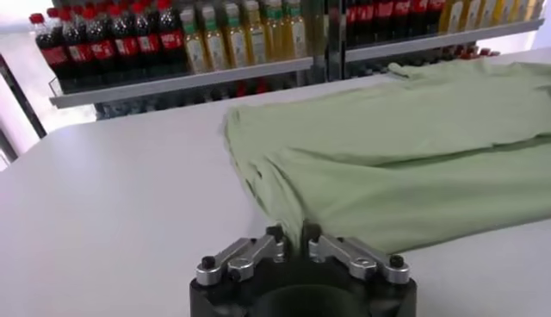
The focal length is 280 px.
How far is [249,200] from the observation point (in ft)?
0.925

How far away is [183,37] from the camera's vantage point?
3.059 ft

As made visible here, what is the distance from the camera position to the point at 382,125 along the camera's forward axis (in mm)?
377

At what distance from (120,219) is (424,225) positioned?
277 mm

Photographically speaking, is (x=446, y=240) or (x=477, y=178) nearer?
(x=446, y=240)

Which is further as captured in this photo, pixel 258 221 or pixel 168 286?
pixel 258 221

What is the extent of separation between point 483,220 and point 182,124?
1.303 feet

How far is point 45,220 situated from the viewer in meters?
0.285

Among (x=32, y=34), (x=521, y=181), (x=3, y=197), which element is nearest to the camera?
(x=521, y=181)

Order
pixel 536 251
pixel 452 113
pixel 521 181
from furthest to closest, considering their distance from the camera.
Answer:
pixel 452 113
pixel 521 181
pixel 536 251

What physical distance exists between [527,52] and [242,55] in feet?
2.516

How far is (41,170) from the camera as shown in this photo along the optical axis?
1.213 ft

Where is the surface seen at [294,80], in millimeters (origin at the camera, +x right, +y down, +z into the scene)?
(79, -355, 1229)

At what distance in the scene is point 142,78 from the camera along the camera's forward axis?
3.148 feet

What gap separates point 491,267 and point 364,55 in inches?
39.24

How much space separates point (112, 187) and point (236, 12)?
80.3cm

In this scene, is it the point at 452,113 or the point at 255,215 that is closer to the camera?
the point at 255,215

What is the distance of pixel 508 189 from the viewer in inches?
10.23

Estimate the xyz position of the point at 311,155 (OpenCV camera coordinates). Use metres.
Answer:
(0.040, -0.008, 0.323)

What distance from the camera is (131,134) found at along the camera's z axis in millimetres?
431

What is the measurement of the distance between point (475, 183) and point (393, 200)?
0.084 metres

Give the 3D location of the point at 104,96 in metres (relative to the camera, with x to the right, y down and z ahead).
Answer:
(-0.573, -0.223, 0.944)

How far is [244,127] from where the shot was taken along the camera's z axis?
40.4cm
